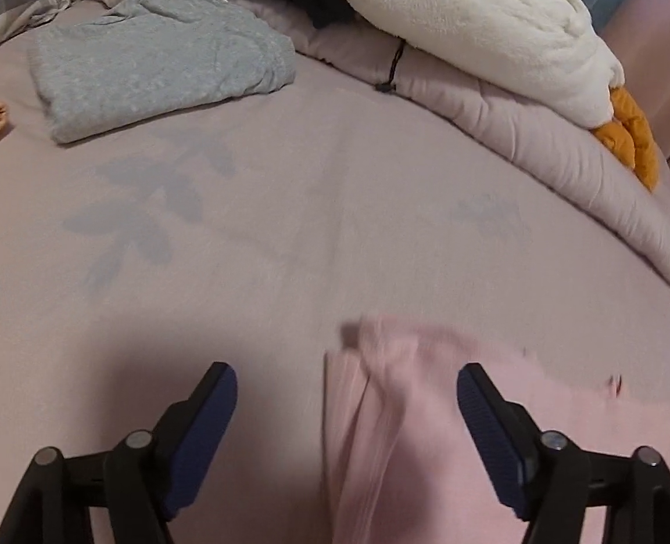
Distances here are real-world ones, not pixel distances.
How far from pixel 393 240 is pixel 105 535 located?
9.05 inches

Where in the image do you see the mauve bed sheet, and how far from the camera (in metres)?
[234,244], 0.189 metres

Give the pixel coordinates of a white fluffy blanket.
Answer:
[466, 0]

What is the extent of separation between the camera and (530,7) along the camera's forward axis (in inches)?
9.87

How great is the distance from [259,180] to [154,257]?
8.8 centimetres

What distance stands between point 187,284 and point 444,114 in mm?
349

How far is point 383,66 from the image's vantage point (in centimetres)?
36.0

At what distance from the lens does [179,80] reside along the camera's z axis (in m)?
0.226

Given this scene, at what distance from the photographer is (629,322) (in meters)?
0.292

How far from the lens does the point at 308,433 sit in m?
0.144

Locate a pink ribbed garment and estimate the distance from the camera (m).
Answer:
(408, 447), 0.141 m

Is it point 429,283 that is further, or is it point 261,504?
point 429,283

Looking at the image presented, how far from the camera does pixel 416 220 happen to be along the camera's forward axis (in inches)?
9.97

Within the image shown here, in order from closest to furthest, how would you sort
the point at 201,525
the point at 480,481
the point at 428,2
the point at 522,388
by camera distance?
the point at 201,525, the point at 480,481, the point at 522,388, the point at 428,2

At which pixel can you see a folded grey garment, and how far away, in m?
(158, 58), 0.225 m

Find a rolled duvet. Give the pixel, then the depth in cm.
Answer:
(583, 175), 36.2 cm

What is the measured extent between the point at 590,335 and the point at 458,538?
0.221 m

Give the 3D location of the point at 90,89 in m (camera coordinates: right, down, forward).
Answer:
(-0.172, -0.127, 0.181)

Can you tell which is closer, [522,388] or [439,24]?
[522,388]

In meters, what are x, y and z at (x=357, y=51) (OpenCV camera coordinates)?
(0.023, -0.254, 0.354)

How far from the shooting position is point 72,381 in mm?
119

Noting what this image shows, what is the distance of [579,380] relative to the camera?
21.5 cm
